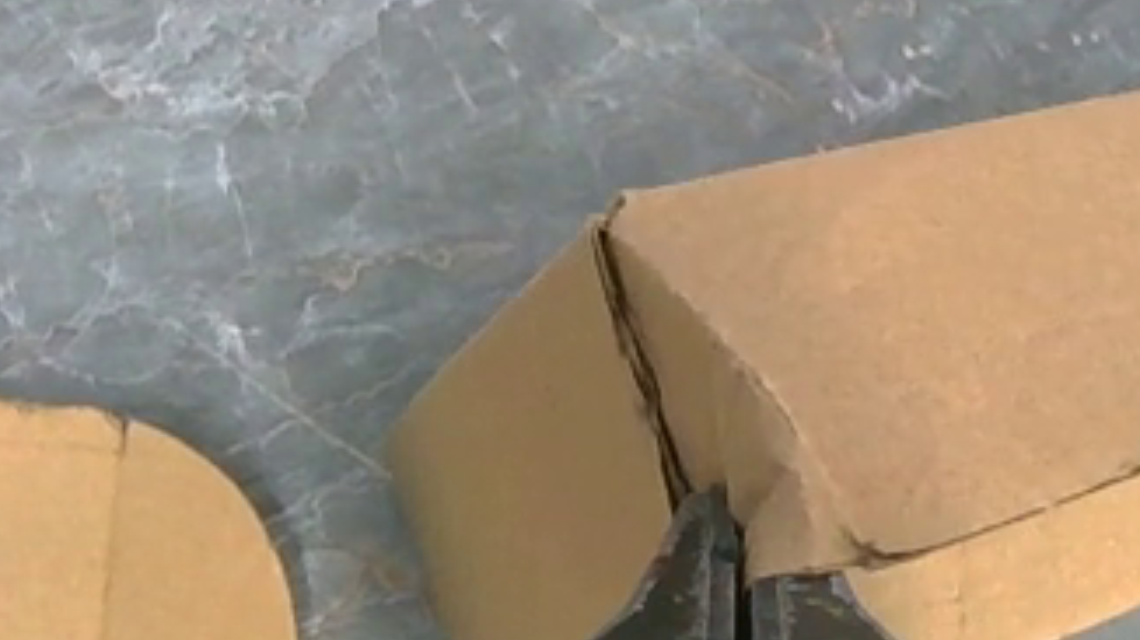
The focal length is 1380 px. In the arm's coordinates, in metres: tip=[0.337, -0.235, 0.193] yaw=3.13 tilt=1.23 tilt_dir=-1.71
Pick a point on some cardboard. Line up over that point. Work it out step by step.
Cardboard: at (1036, 368)
Spot straight below the gripper: (744, 535)
Offset right in the image ≈ 0.025 m
Offset up in the image ≈ 0.014 m
Image right, in the arm's axes = (cos(yaw), sin(yaw)) = (cos(3.13), sin(3.13)) = (-1.000, 0.012)
Image up, in the arm's axes = (-sin(yaw), cos(yaw)) = (-0.012, -1.000)
Move = offset right × image right + offset up × image up = 0.025 × (-1.000, 0.012) + 0.014 × (-0.012, -1.000) = (-0.025, -0.014) m
Target = tip + move = (0.337, -0.235) + (-0.025, -0.014) = (0.312, -0.249) m
Length of the move = √((-0.025)² + (-0.014)²) = 0.029 m
Lined up before moving (within 0.02 m)? 0.029 ≥ 0.02, so no
